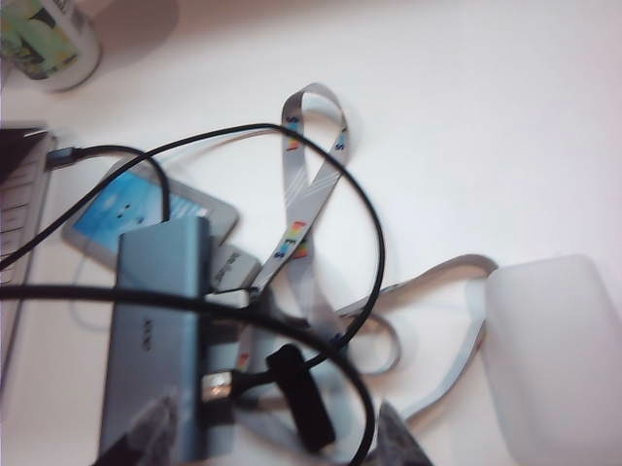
Prompt: When the grey hub seen at column 155, row 330 and the lanyard seen at column 309, row 199 are slid together sideways, which edge of the grey hub seen at column 155, row 330 makes contact, left or right?
Response: Right.

Prompt: Reading across the image the way English is read, which one comes earlier, the lanyard seen at column 309, row 199 or the grey hub seen at column 155, row 330?
Response: The grey hub.

